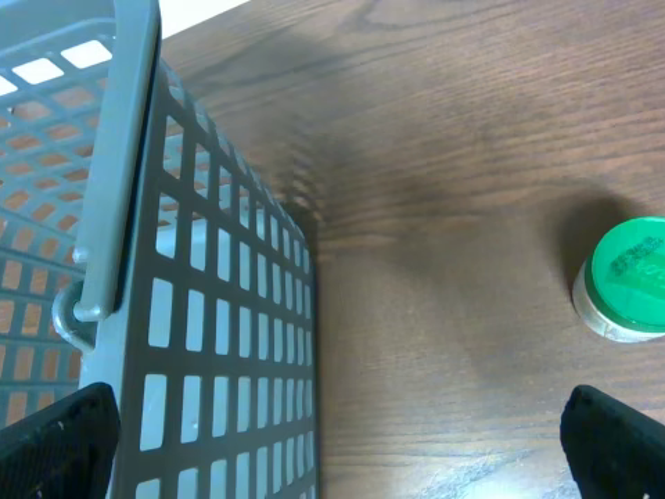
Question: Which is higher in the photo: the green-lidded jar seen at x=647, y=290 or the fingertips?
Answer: The green-lidded jar seen at x=647, y=290

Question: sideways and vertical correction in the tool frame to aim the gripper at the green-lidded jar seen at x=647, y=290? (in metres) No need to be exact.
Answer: 0.17 m right, then 0.06 m down

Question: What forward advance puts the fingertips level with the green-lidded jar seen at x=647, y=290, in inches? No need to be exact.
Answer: ~6 in

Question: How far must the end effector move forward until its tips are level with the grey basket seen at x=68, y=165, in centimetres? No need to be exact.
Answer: ~25 cm

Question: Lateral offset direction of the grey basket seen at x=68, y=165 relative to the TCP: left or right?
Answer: Left

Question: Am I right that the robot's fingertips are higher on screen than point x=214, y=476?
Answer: Yes

